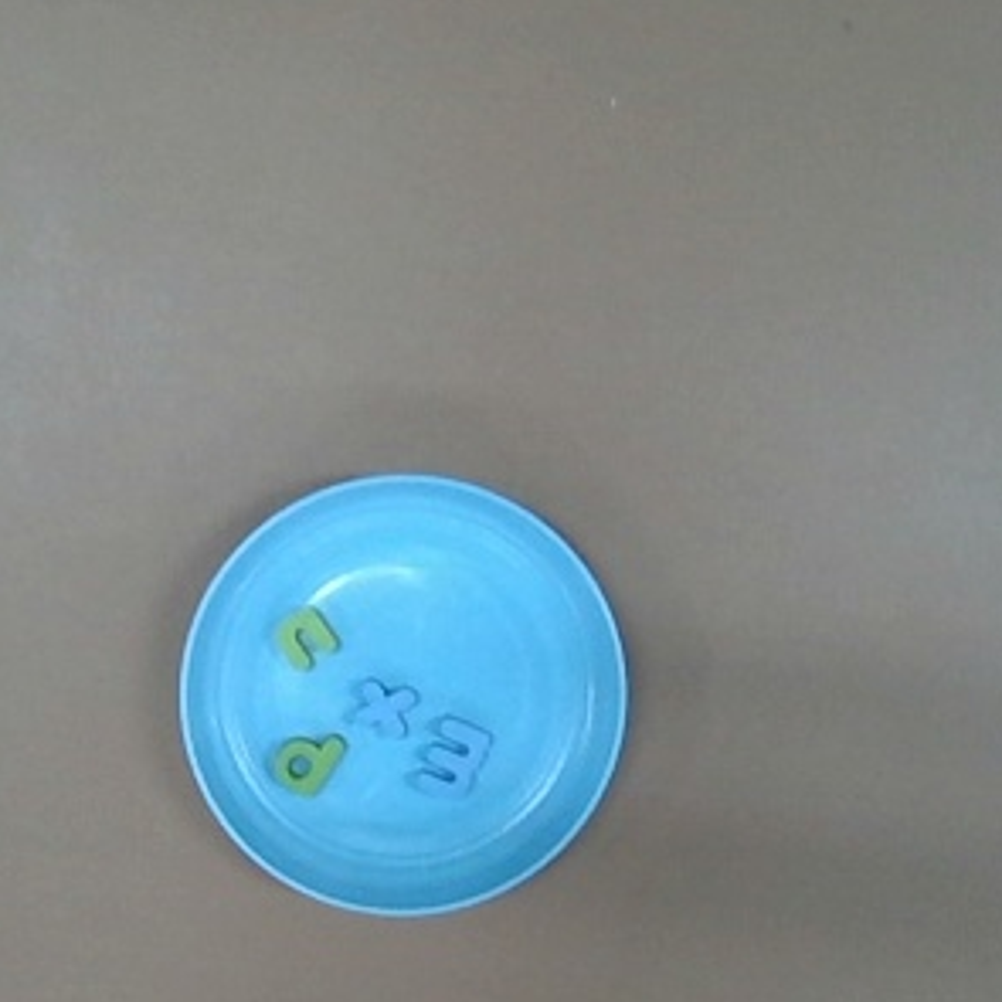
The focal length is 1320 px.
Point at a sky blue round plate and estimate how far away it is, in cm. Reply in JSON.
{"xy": [548, 789], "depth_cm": 61.0}
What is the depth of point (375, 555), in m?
0.60
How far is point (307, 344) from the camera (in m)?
0.59
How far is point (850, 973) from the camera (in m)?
0.64
